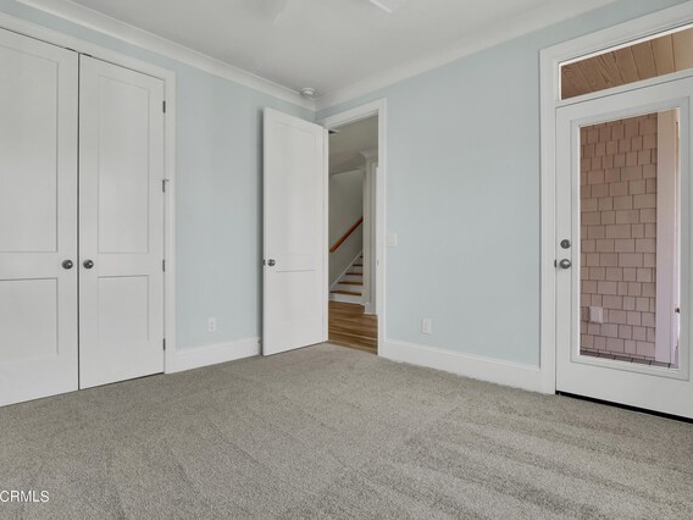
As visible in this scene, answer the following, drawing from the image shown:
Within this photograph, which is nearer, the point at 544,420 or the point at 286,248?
the point at 544,420

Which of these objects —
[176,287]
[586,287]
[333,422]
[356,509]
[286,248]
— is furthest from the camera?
[286,248]

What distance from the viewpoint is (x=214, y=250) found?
332cm

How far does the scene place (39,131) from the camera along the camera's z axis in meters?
2.39

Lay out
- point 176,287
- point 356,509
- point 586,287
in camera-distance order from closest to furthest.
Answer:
point 356,509 → point 586,287 → point 176,287

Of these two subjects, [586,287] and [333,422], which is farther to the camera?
[586,287]

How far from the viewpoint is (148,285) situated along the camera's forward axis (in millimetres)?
2898

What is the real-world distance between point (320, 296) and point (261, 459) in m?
2.41

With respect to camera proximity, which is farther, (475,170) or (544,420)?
(475,170)

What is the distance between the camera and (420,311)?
3.32 m

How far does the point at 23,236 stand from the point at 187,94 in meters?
1.59

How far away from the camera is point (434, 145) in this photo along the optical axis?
3229 millimetres

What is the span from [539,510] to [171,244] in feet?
9.09

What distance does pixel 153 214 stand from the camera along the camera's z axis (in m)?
2.92

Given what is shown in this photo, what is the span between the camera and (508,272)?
2.85 metres

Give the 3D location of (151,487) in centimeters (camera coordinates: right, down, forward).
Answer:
(-76, 88, 150)

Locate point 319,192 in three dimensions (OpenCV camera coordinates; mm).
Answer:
(-286, -697, 4054)

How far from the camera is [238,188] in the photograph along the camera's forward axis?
349 cm

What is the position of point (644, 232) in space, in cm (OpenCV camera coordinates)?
(176, -16, 241)

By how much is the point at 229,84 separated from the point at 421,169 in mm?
1824

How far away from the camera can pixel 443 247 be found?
10.4ft

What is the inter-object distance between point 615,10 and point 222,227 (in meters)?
3.10

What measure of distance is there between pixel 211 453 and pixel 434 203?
2.38 m
